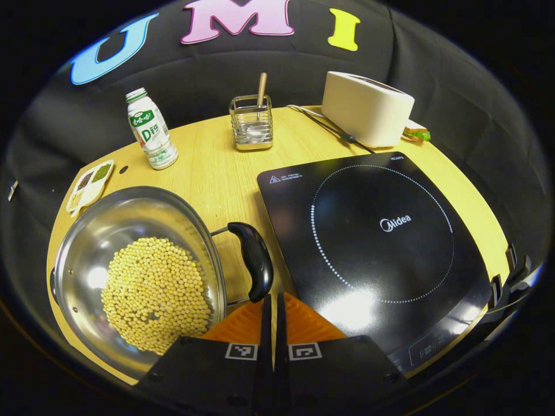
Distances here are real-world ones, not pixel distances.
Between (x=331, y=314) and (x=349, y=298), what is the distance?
0.022 metres

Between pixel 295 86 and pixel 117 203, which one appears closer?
pixel 117 203

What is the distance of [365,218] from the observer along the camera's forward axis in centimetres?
18.2

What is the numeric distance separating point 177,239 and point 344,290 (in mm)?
195

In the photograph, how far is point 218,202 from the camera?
0.880ft

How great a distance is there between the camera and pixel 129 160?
1.172ft

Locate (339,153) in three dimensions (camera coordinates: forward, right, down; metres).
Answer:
(0.340, 0.123, -0.123)

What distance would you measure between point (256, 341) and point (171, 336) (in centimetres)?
14.8

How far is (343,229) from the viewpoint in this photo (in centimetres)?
17.4

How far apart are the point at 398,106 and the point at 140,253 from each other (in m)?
0.496

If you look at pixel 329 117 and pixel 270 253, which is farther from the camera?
pixel 329 117

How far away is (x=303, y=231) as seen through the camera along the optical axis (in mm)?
174

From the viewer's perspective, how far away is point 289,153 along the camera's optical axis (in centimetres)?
33.8

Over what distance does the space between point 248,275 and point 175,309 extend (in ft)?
0.325

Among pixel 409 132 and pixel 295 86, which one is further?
pixel 295 86

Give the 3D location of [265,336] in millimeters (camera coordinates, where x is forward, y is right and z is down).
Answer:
(74, -6, 76)

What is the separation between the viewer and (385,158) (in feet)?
0.820

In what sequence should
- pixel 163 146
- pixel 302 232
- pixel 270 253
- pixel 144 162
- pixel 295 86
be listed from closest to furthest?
pixel 302 232
pixel 270 253
pixel 163 146
pixel 144 162
pixel 295 86

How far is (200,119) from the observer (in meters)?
0.518

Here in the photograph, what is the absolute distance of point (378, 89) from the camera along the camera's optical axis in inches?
8.82

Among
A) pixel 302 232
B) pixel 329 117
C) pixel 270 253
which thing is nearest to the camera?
pixel 302 232

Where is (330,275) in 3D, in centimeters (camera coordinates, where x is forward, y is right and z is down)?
(14.6, 4.6, 6.6)

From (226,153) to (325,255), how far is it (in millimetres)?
296
